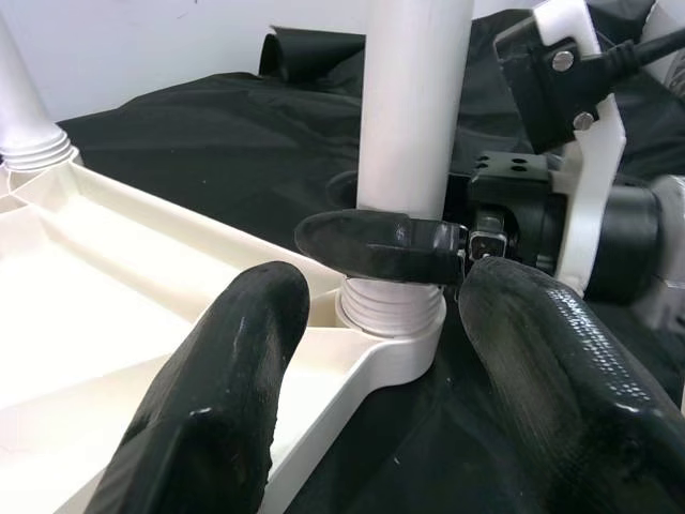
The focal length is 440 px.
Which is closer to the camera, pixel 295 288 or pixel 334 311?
pixel 295 288

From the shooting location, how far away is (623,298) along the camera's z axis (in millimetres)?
163

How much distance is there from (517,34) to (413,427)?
17.2 cm

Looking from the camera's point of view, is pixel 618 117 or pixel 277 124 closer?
pixel 618 117

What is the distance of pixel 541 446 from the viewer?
6.6cm

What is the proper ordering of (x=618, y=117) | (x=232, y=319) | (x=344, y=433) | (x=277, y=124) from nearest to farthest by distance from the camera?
(x=232, y=319)
(x=618, y=117)
(x=344, y=433)
(x=277, y=124)

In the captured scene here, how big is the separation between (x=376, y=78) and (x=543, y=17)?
2.28 inches

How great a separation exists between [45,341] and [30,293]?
0.170 ft

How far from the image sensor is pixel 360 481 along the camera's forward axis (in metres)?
0.19

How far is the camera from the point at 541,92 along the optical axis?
0.14 metres

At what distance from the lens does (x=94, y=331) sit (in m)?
0.24

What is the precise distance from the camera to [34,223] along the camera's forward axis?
303 millimetres

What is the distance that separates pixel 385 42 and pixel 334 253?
79 millimetres

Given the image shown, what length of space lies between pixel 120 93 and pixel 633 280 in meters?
0.60

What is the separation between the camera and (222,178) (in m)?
0.41

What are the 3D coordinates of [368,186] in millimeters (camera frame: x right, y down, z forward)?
(9, -28, 177)

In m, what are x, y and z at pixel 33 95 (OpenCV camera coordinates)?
(-0.228, -0.115, 0.312)

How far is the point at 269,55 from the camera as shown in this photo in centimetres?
60.7

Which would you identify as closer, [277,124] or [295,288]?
[295,288]

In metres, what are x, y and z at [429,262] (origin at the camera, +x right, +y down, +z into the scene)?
(0.030, 0.003, 0.157)

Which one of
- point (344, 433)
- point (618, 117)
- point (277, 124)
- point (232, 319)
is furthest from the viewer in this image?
point (277, 124)

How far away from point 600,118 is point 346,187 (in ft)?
0.35

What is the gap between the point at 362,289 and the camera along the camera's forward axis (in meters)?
0.19
